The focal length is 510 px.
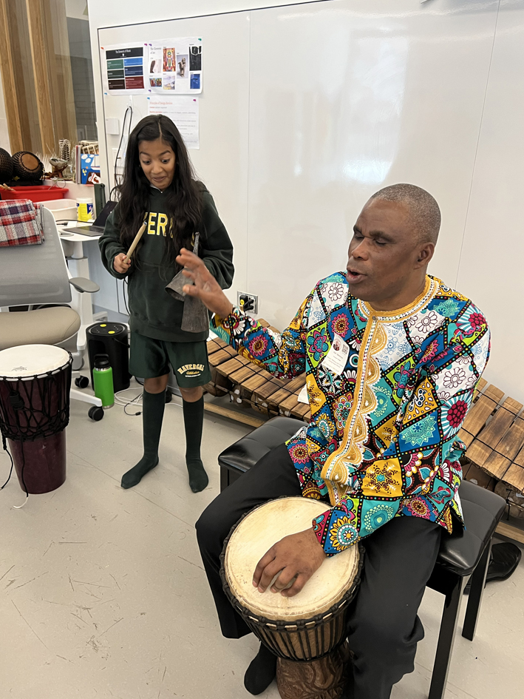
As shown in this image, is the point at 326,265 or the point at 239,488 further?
the point at 326,265

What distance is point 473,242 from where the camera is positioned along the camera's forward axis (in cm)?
237

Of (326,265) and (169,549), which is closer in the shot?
(169,549)

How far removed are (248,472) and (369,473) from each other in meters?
0.39

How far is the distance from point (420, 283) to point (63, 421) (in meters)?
1.66

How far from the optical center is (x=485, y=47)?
6.92 ft

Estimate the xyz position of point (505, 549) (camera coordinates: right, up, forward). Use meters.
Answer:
(0.92, -0.76, 1.95)

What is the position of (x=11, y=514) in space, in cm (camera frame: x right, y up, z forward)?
(-103, -68, 213)

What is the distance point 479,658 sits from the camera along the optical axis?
5.17 feet

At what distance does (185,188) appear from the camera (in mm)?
1870

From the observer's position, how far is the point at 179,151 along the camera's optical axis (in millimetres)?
1849

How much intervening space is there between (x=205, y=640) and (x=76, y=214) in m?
3.51

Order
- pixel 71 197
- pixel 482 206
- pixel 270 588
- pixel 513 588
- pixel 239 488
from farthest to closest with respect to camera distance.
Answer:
pixel 71 197
pixel 482 206
pixel 513 588
pixel 239 488
pixel 270 588

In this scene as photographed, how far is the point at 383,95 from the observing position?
7.88ft

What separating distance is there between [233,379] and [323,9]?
186 cm

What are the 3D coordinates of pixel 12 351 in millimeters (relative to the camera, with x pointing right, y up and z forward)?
(-1073, -9, 2205)

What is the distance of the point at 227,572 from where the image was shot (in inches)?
45.6

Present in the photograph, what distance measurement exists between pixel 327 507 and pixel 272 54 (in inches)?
93.8

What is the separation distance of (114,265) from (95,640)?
126 centimetres

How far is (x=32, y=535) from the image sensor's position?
2.02 meters

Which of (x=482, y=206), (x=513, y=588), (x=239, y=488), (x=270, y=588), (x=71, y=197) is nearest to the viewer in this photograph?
(x=270, y=588)

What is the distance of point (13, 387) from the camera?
2049 millimetres

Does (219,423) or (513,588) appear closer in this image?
(513,588)
